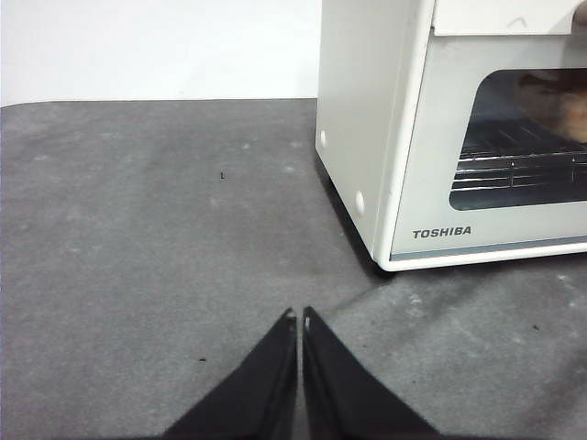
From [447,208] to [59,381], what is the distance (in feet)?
0.830

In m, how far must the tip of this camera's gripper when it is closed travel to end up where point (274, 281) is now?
0.182

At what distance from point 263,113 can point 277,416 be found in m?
0.589

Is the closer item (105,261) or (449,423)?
(449,423)

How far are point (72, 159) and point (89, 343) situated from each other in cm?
29.7

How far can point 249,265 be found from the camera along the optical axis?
1.079 feet

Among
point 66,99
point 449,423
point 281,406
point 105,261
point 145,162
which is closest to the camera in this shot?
point 281,406

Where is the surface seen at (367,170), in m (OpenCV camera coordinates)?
(0.046, -0.034, 0.286)

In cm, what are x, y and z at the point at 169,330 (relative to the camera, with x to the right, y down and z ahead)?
(-8.5, 7.1, 27.0)

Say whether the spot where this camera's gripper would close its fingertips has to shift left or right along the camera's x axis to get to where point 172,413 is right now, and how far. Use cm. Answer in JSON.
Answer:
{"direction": "left", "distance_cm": 6.8}

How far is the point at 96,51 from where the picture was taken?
618mm

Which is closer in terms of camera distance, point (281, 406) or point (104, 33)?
point (281, 406)

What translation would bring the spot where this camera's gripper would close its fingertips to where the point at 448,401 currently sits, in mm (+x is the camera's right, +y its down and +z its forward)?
(83, 74, 100)

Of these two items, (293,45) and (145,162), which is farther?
(293,45)

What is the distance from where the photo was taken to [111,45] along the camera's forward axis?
0.616 metres

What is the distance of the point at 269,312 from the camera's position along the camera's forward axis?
287 mm

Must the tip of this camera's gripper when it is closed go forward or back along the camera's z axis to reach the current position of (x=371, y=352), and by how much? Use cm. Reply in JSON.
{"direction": "forward", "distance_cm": 12.7}

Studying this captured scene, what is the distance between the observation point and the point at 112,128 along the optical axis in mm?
562

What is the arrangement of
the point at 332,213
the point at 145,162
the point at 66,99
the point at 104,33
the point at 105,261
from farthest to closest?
the point at 66,99 → the point at 104,33 → the point at 145,162 → the point at 332,213 → the point at 105,261

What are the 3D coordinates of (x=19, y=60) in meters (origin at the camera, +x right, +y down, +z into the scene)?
(-0.412, -0.237, 0.612)

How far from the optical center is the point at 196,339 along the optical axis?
0.264 metres

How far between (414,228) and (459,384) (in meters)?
0.096

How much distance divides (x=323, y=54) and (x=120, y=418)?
12.67 inches

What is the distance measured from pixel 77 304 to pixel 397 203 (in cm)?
22.6

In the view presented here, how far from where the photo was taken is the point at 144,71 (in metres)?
0.641

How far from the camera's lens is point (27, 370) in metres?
0.242

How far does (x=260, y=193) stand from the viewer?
426 mm
